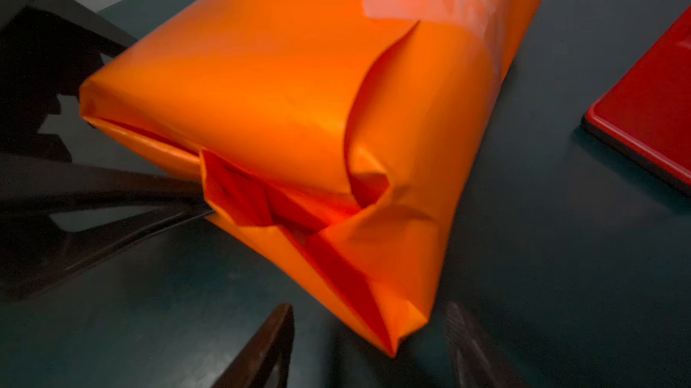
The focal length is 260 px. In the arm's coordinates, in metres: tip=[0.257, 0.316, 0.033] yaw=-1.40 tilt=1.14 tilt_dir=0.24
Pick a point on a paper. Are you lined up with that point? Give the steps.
Paper: at (306, 104)
Where the gripper would land if it went straight down: (370, 325)
Error right in the picture: about -0.005 m
Error up in the picture: about 0.032 m
Picture right, in the arm's axes = (cos(yaw), sin(yaw)) = (cos(-1.40), sin(-1.40)) = (0.170, -0.985)
Picture up, in the arm's axes = (-sin(yaw), cos(yaw)) = (0.985, 0.170)
Move = error right * picture right + error up * picture up = -0.005 * (0.170, -0.985) + 0.032 * (0.985, 0.170) = (0.031, 0.010) m
New position = tip + move = (0.257, 0.316) + (0.031, 0.010) = (0.288, 0.326) m
Distance to move = sqrt(0.031^2 + 0.010^2) = 0.033 m
Lined up (within 0.02 m)? 0.033 >= 0.02, so no
